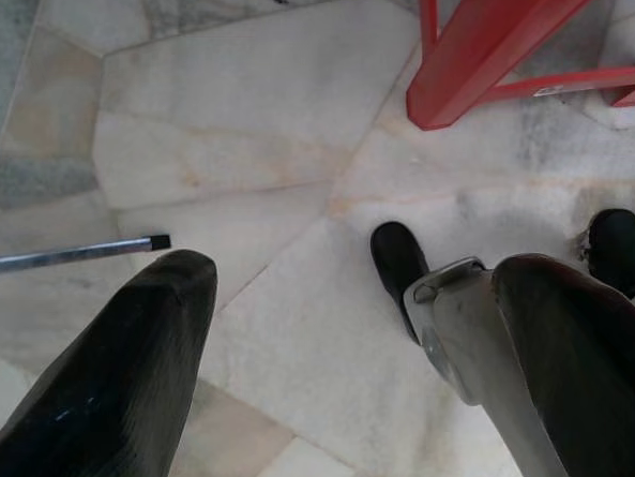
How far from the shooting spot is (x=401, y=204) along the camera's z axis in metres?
0.637

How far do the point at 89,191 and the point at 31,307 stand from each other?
202mm

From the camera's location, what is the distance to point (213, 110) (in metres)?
0.647

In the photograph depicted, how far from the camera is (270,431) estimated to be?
0.663 meters

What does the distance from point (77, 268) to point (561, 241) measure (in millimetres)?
724

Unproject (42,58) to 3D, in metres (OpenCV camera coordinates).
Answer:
(-0.412, -0.269, 0.660)

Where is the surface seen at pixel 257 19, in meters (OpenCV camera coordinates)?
(-0.087, -0.317, 0.637)

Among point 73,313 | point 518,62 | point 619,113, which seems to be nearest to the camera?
point 518,62

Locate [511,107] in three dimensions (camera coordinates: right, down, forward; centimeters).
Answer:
(27.6, -18.6, 61.7)

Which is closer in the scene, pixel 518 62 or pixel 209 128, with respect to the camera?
pixel 518 62

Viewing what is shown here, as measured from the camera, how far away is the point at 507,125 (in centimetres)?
62.0

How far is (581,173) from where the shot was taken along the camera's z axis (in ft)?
2.027

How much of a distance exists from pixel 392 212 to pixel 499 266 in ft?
1.777

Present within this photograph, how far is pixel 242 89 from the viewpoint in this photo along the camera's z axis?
2.109 ft

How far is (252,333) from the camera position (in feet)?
2.156

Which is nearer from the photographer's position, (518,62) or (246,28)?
(518,62)

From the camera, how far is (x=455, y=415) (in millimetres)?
642

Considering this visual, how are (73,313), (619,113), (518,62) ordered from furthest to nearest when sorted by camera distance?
1. (73,313)
2. (619,113)
3. (518,62)

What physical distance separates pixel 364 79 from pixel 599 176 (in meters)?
0.365

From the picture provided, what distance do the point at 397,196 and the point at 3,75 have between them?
617 millimetres

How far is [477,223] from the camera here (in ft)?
2.072

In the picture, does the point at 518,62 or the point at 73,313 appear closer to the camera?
the point at 518,62

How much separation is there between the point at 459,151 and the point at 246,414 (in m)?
0.504
